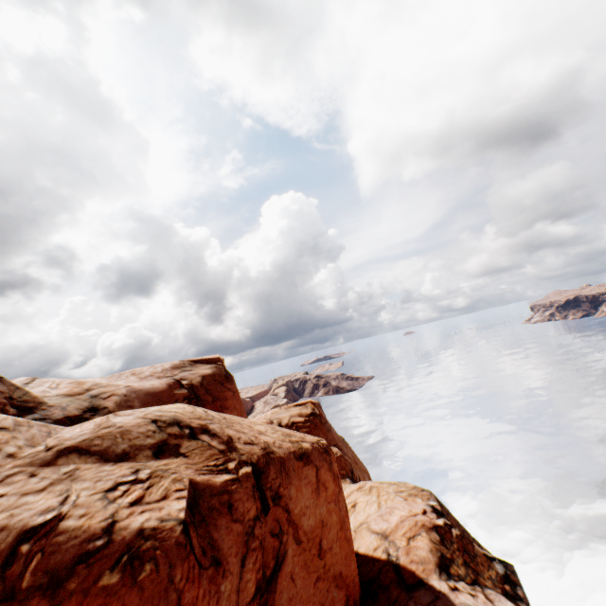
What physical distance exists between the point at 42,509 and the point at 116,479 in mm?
1863

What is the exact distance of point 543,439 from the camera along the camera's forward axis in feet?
175

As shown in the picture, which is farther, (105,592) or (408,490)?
(408,490)

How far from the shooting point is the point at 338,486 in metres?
16.6

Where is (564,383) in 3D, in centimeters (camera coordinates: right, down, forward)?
(6615, 2046, 7656)

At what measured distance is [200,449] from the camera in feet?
38.4

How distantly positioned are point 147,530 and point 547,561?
138 feet

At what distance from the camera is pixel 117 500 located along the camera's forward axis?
8.16 m

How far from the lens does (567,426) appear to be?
182ft

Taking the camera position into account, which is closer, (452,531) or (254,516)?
(254,516)

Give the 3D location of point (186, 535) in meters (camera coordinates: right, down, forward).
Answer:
(-3.00, 5.96, 7.77)

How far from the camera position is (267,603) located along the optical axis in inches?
417

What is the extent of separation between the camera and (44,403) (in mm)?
13055

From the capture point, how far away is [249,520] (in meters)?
10.1

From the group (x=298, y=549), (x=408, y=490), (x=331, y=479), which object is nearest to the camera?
(x=298, y=549)

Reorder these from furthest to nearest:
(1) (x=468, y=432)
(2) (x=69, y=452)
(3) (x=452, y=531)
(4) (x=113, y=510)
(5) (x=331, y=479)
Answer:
(1) (x=468, y=432)
(3) (x=452, y=531)
(5) (x=331, y=479)
(2) (x=69, y=452)
(4) (x=113, y=510)

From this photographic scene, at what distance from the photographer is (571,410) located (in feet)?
202

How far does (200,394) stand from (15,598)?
1364cm

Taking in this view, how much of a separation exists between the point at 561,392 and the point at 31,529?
94.9 m

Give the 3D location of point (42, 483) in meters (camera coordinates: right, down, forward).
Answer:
(-7.18, 4.96, 8.34)

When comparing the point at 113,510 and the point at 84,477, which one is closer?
the point at 113,510

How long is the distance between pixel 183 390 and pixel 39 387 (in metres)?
6.94

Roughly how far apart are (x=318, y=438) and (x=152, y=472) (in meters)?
11.1
